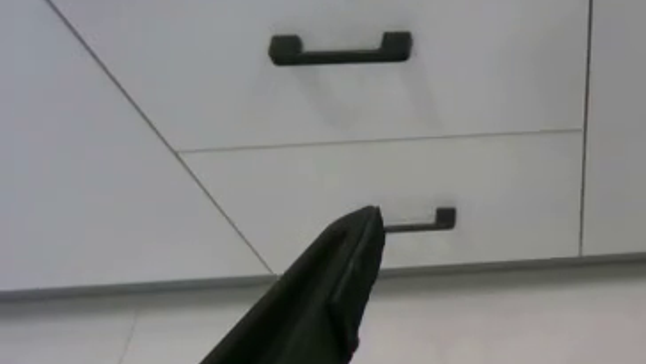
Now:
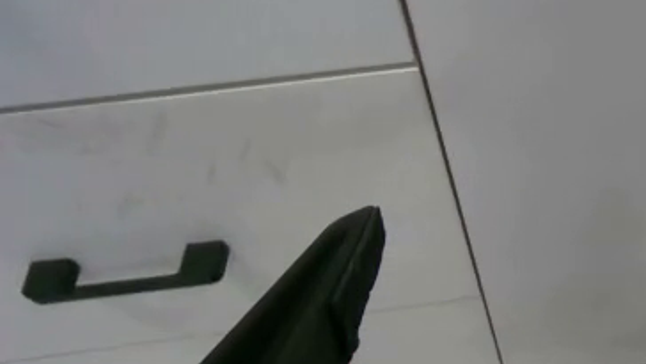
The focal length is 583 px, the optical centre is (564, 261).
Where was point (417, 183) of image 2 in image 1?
[553, 0]
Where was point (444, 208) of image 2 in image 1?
[568, 29]
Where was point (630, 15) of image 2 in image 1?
out of view
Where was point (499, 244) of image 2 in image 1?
[604, 75]
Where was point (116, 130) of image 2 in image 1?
out of view
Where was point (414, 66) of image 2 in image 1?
out of view
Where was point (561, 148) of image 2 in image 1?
out of view
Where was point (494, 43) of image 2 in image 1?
out of view
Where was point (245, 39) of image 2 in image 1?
out of view
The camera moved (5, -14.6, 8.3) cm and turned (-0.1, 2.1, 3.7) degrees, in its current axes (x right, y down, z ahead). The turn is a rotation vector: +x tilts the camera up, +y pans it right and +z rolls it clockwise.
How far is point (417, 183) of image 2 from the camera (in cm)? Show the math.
In image 1: (553, 0)
Lens distortion: small
Corrected for the turn = (553, 0) rotated by (0.1, -2.1, -3.7) degrees = (515, 0)
Disparity in y = 0 − 183 = -183 px
Pixels from centre = 0 − 261 = -261 px
Depth = (focal length × move down − pixels from centre × move ahead) ÷ disparity = (583 × (-14.6) − (-261) × 8.3) ÷ (-183) = (-8511.8 − (-2166.3)) ÷ (-183) = -6345.5 ÷ (-183) = 34.7 cm
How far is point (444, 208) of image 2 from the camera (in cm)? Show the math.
In image 1: (568, 29)
Lens distortion: small
Corrected for the turn = (568, 29) rotated by (0.1, -2.1, -3.7) degrees = (532, 29)
Disparity in y = 29 − 208 = -179 px
Pixels from centre = 29 − 261 = -232 px
Depth = (focal length × move down − pixels from centre × move ahead) ÷ disparity = (583 × (-14.6) − (-232) × 8.3) ÷ (-179) = (-8511.8 − (-1925.6)) ÷ (-179) = -6586.2 ÷ (-179) = 36.8 cm
